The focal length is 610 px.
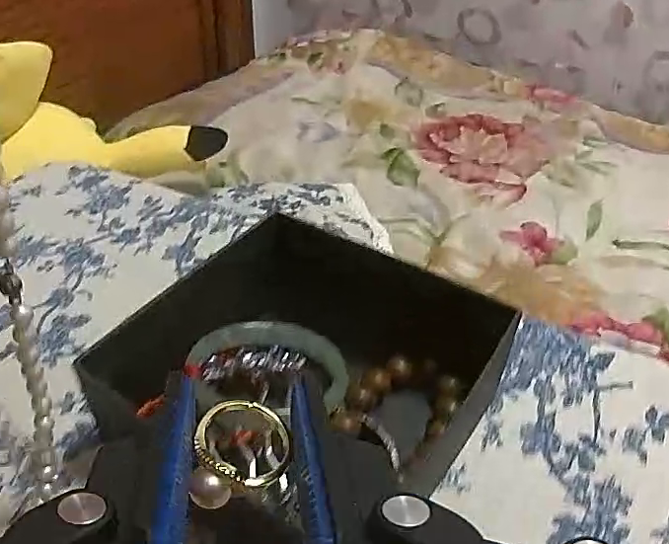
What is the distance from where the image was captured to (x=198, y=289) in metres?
0.263

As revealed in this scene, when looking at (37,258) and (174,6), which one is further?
(174,6)

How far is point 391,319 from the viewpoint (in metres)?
0.276

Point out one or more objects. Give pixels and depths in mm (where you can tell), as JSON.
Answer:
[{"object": "gold ring", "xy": [242, 444]}, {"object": "black box", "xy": [296, 270], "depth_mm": 296}]

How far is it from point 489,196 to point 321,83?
0.470 metres

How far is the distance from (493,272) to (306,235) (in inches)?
21.33

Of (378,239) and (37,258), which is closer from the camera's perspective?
(37,258)

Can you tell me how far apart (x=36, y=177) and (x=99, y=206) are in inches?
3.28

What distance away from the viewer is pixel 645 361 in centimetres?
28.8

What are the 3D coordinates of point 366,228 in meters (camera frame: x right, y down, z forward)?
(0.042, -0.056, 0.791)

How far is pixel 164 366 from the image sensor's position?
0.258 m

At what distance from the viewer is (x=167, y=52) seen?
1213 millimetres

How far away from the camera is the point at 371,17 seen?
2.102 meters

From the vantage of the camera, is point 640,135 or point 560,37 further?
point 560,37

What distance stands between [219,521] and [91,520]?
14.6cm

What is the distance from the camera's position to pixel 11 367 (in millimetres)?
282

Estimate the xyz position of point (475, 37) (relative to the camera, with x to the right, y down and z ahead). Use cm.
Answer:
(50.8, -80.1, 196.9)

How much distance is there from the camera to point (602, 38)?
5.764 ft
